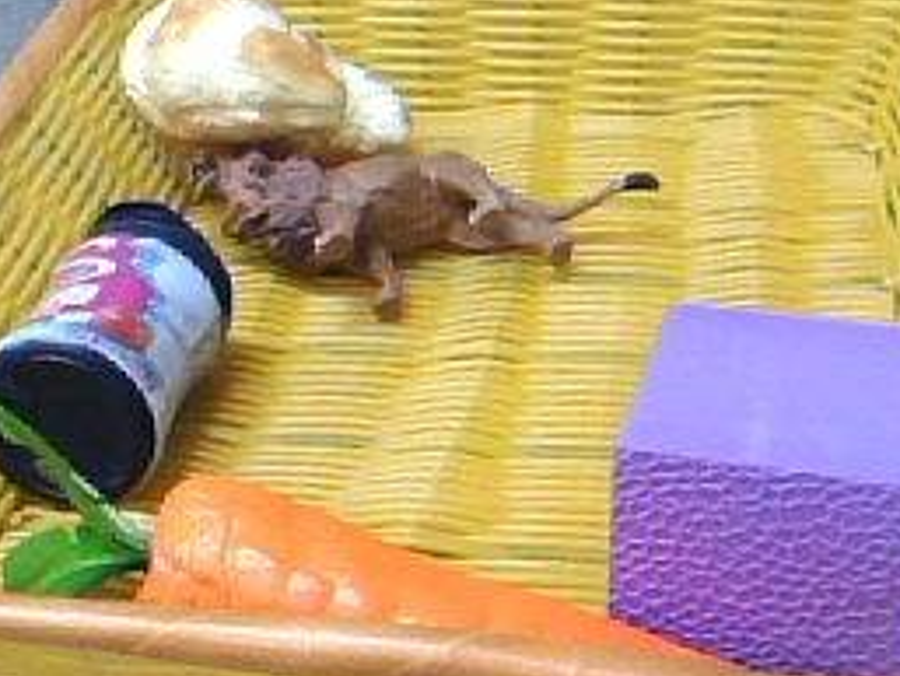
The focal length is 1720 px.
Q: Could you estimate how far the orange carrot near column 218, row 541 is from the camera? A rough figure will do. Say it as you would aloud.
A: Thirty-four centimetres
